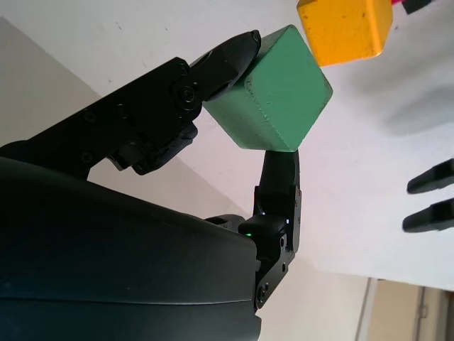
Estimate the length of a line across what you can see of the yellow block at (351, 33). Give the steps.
True span: about 5.6 cm
Endpoints: (305, 33), (388, 33)
Apparent span = 388 - 305 = 83 px
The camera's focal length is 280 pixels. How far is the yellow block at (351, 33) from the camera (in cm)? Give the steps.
Distance from the camera = focal length * true span / apparent span = 280 * 5.6 / 83 = 18.9 cm
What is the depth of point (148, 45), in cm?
42.7
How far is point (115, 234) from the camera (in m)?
0.057
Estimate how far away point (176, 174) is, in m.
0.652
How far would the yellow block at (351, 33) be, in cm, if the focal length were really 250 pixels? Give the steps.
Distance from the camera = focal length * true span / apparent span = 250 * 5.6 / 83 = 16.9 cm
